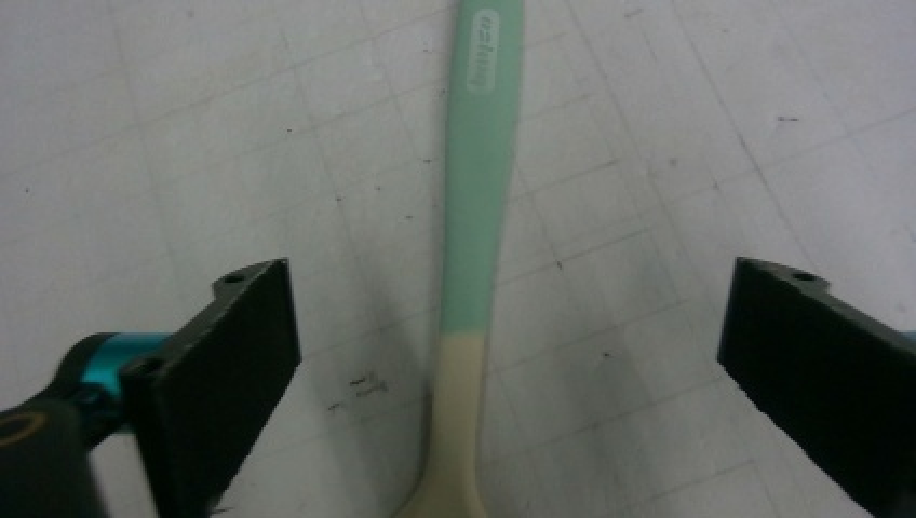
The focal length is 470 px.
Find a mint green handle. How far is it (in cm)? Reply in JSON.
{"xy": [485, 80], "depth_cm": 12.8}
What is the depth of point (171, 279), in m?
0.125
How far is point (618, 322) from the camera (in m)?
0.115
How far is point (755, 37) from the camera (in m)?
0.125
